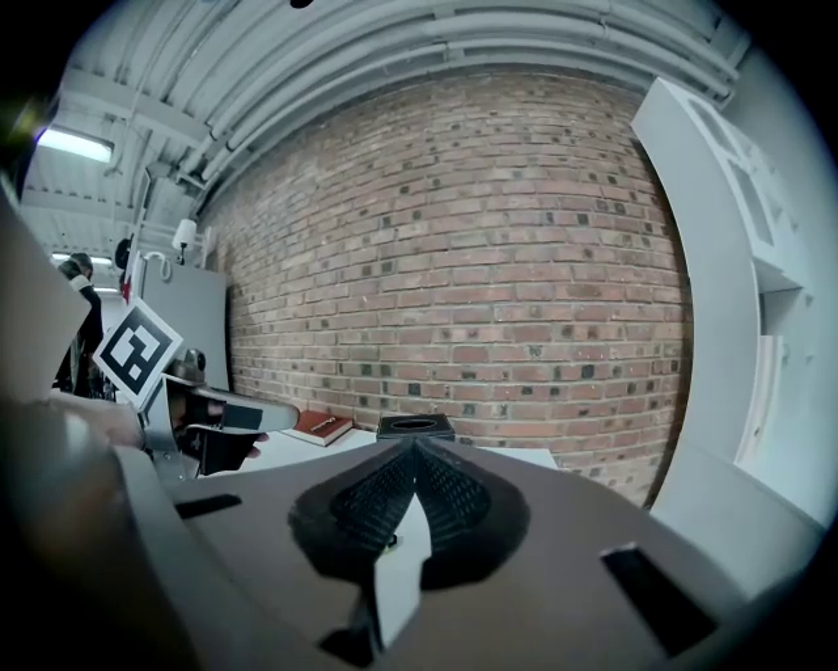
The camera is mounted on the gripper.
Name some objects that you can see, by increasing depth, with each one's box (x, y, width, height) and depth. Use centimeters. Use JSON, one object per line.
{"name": "black tissue box", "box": [377, 414, 79, 26], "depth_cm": 51.0}
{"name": "red book", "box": [283, 410, 69, 37], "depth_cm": 58.9}

